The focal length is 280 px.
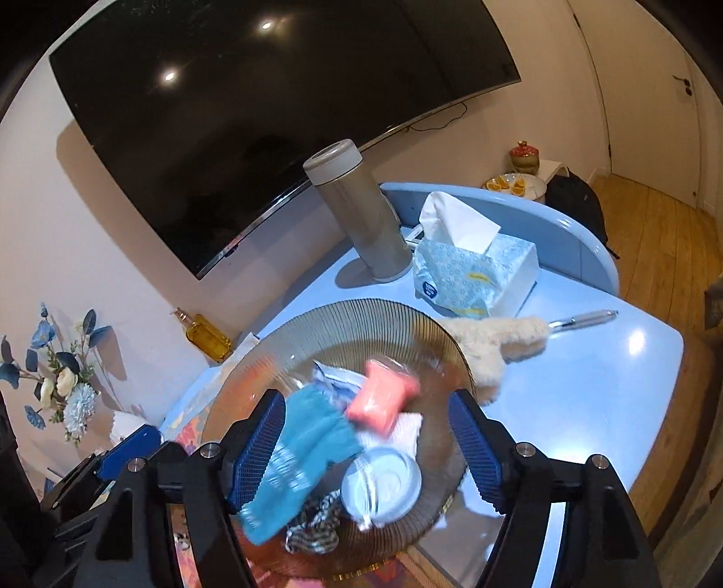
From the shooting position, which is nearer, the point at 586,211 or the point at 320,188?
the point at 320,188

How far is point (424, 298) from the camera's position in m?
0.36

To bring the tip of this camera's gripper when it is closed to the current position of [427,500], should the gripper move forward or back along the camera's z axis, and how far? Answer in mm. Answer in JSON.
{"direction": "forward", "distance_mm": 47}

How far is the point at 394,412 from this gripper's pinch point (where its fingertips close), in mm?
123

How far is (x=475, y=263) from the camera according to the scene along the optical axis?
261 millimetres

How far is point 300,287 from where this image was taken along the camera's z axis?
513mm

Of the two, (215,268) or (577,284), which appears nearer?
(577,284)

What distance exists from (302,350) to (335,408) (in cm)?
13.1

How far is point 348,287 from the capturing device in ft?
1.46

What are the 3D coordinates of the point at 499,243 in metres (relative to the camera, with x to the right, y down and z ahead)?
(0.145, -0.082, 0.268)

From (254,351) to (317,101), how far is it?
372 millimetres

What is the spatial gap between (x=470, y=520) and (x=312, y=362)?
24.9 cm

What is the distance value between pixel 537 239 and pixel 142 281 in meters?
0.60

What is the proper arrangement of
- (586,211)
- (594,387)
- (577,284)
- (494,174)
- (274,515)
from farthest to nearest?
1. (586,211)
2. (494,174)
3. (577,284)
4. (594,387)
5. (274,515)

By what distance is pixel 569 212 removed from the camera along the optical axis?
0.80m

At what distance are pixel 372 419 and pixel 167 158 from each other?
0.40 meters

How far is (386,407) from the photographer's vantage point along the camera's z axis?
237 millimetres

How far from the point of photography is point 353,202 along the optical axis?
1.045ft

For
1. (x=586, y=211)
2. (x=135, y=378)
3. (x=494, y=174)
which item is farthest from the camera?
(x=586, y=211)

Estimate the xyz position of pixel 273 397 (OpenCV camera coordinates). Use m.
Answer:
(-0.037, 0.032, 0.107)

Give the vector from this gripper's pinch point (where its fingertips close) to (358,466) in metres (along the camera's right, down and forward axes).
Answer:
(-0.006, 0.092, 0.091)

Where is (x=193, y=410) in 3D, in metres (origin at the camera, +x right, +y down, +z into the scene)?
(-0.309, 0.164, 0.415)

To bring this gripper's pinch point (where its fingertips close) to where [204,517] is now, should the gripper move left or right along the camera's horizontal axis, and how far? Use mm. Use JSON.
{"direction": "left", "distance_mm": 41}

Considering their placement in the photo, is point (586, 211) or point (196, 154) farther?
point (586, 211)

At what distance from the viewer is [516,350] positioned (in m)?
0.23

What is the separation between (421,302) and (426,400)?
0.14m

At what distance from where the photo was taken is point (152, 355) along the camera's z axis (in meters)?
0.42
